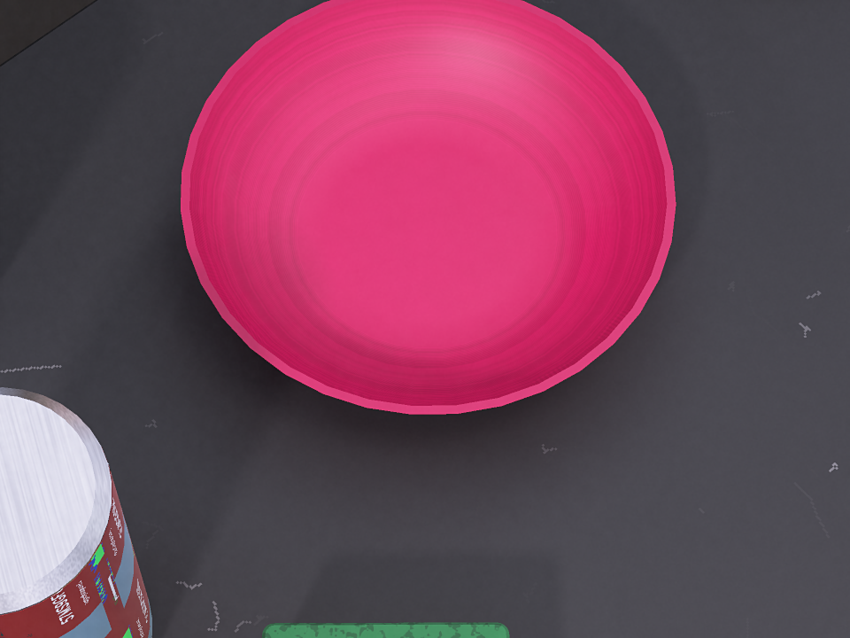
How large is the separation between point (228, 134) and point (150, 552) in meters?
0.15

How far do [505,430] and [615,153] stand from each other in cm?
10.6

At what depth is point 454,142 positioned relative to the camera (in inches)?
30.16

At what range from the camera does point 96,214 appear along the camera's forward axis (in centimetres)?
75.5

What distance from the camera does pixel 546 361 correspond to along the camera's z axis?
71.1 cm

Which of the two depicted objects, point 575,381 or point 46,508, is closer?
point 46,508

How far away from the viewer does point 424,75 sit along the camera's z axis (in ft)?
2.52

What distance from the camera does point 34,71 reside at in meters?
0.78

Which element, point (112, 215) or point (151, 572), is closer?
point (151, 572)

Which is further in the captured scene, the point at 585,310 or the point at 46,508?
the point at 585,310

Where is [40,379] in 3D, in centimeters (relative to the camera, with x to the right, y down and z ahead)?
(-13.0, 2.0, 72.7)

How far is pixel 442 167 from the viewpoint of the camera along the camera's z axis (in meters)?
0.76

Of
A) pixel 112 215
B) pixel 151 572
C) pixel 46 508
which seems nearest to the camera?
pixel 46 508

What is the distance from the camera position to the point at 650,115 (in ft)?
2.42

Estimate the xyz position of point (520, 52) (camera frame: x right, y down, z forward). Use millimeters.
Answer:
(34, -94, 763)

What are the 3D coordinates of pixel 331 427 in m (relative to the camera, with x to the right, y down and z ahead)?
(-0.031, 0.036, 0.721)

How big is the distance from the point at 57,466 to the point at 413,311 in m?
0.19

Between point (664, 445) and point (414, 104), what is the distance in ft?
0.50

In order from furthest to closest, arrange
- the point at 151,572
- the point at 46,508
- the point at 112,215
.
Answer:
the point at 112,215
the point at 151,572
the point at 46,508

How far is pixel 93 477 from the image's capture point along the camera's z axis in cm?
58.0

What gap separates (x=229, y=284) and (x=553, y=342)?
0.11m

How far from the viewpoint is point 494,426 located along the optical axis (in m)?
0.72

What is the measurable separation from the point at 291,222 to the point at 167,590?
0.451ft
